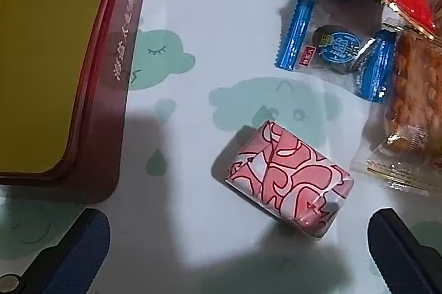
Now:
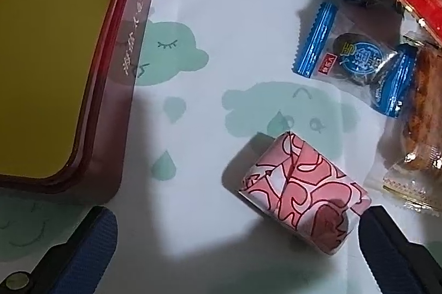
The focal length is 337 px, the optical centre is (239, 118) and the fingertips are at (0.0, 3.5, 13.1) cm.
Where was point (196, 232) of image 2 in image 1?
[187, 222]
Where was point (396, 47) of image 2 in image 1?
[375, 34]
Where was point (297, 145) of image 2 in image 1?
[276, 133]
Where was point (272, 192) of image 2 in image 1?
[254, 177]
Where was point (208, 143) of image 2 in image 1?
[197, 139]
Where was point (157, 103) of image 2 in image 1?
[149, 105]
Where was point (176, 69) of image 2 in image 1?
[166, 73]
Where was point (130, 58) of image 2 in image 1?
[121, 65]
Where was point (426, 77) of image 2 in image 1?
[407, 60]
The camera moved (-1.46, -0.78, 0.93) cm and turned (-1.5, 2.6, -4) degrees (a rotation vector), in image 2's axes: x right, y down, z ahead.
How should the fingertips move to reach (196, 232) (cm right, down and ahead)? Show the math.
Same point in image 1: (187, 222)
Lens distortion: small
Corrected for the turn = (187, 222) rotated by (1.5, -2.6, 4) degrees = (165, 209)
Disparity in x = 165 - 196 = -31 px
Pixels from centre = 165 - 239 = -74 px
Depth = (focal length * move right - pixels from centre * move ahead) / disparity = (337 * (-1.46) - (-74) * 0.93) / (-31) = (-492.02 - (-68.82)) / (-31) = -423.2 / (-31) = 13.7 cm
Right of the camera ≈ -1.8 cm
Down from the camera ≈ 4.8 cm
Offset = (right, down, depth) - fingertips = (-1.8, 4.8, 13.7) - (0.0, 3.5, 13.1) = (-1.8, 1.3, 0.6) cm
Between the fingers? maybe
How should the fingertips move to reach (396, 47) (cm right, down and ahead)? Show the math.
Same point in image 1: (375, 34)
Lens distortion: too large to triangulate
Depth ≈ 16.6 cm
Right of the camera ≈ 8.5 cm
Down from the camera ≈ -3.9 cm
Offset = (right, down, depth) - fingertips = (8.5, -3.9, 16.6) - (0.0, 3.5, 13.1) = (8.5, -7.4, 3.5) cm
Between the fingers? no
